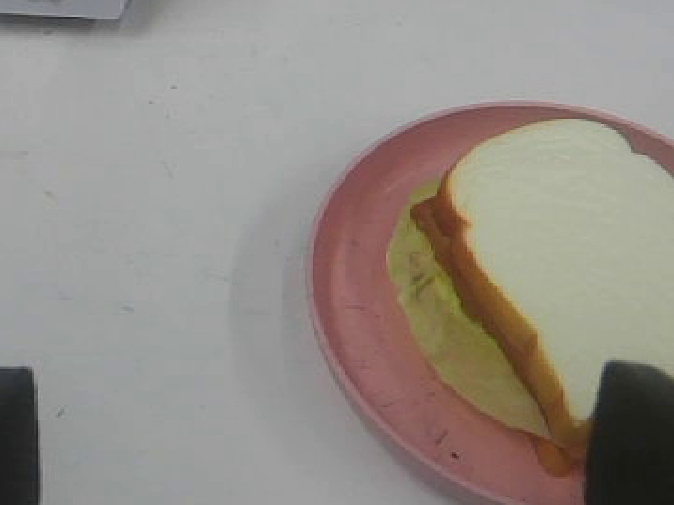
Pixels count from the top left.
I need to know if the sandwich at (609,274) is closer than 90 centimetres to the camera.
yes
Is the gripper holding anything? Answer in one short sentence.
No, the gripper's dark fingers are apart with nothing held between them.
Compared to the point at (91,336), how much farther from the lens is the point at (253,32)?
12.3 centimetres
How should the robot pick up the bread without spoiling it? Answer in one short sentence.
Grip it gently and keep it level so the layers don't get squashed or slide apart.
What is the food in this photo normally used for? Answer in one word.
Eating
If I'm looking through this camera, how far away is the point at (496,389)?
37.7 centimetres
